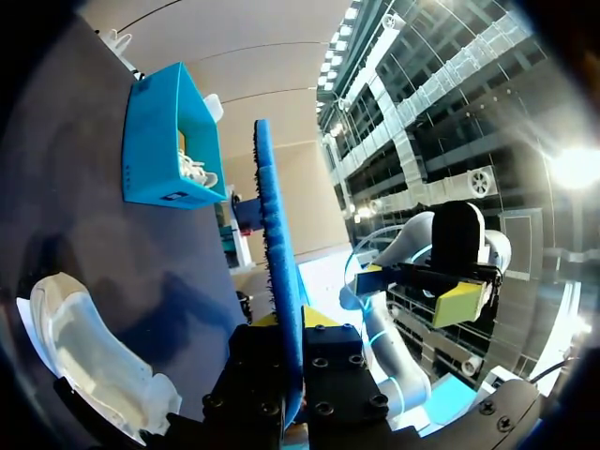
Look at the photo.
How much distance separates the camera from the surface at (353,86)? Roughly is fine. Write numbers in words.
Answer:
four hundred eighty-six centimetres
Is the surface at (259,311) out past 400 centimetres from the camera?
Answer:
no
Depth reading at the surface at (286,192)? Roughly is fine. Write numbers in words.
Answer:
two hundred forty-nine centimetres
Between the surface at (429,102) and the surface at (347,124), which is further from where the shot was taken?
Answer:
the surface at (347,124)
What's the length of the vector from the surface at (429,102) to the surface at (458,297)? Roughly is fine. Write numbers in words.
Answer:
four hundred sixty centimetres
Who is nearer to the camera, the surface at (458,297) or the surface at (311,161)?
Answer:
the surface at (458,297)
